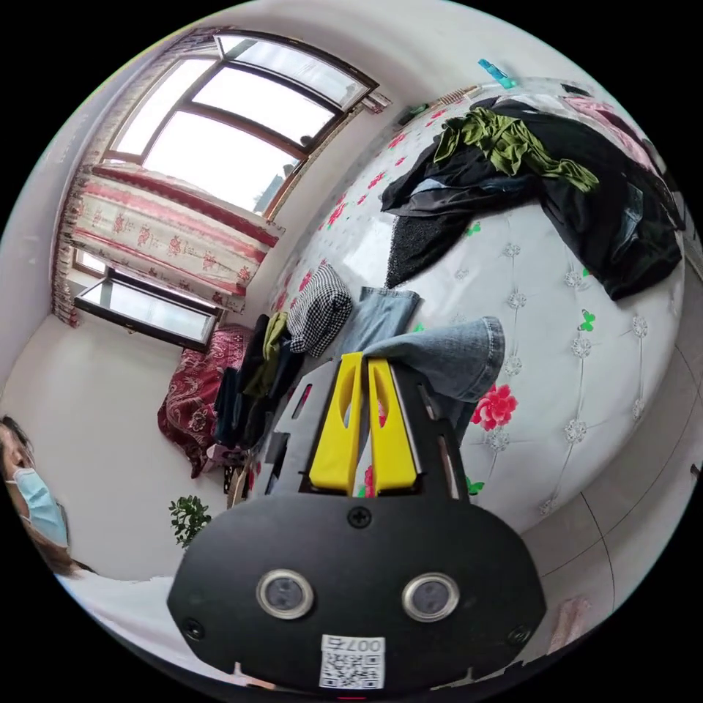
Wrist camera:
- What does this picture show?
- A gripper with yellow fingers is at a pair of jeans on a floral-patterned surface, with piles of clothes around it and a window behind.
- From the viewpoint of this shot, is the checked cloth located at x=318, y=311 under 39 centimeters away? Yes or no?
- No
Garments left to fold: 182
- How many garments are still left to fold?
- 182 garments
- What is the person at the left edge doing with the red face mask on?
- The face mask is light blue, not red.
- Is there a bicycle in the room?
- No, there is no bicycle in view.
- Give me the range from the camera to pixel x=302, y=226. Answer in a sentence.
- The camera is 148.6 centimeters from pixel x=302, y=226.
